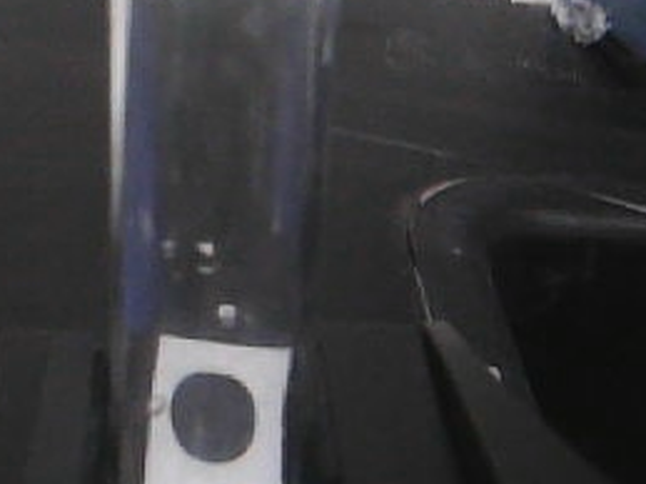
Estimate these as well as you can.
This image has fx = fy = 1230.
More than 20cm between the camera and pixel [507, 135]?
yes

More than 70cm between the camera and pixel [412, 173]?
no

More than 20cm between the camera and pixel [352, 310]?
yes

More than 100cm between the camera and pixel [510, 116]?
no

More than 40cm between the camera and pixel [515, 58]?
yes

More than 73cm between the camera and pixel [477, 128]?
no

